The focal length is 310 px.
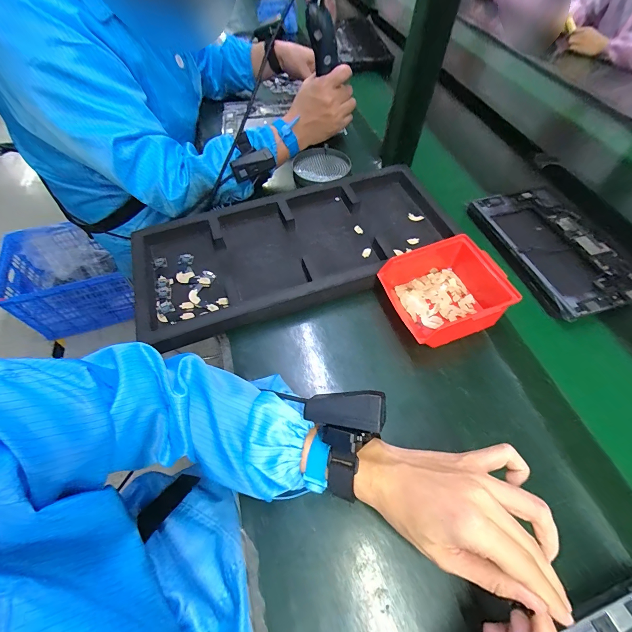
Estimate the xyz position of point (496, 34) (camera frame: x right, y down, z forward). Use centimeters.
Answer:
(81.5, -127.2, 142.1)

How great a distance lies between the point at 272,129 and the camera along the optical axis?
540mm

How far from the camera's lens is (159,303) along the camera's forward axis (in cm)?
44.4

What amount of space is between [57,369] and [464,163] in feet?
2.17

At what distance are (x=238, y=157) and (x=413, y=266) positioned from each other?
1.102ft

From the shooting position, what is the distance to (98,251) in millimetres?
1292

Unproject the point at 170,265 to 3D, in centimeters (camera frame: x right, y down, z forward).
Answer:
(-22.7, -7.9, 48.9)

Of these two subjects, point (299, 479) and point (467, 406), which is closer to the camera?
point (299, 479)

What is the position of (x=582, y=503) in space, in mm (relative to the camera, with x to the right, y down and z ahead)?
(266, 187, 314)

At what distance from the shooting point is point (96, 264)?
4.102ft

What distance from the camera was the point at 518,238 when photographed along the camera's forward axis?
19.85 inches

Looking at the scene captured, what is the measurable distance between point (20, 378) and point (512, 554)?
35.9 cm

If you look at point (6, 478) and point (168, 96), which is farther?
point (168, 96)

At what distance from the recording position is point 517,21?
1372 millimetres

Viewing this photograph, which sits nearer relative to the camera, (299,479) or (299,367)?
(299,479)

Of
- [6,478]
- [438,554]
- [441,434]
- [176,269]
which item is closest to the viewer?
[6,478]

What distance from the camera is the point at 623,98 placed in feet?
3.22

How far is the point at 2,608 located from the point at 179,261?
40.4cm

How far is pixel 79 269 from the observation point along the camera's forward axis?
1216 millimetres

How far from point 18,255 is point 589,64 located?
2020 mm

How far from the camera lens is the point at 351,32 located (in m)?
0.89

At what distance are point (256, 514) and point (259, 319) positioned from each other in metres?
0.23

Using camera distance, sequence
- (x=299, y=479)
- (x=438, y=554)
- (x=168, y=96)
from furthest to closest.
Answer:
(x=168, y=96), (x=299, y=479), (x=438, y=554)
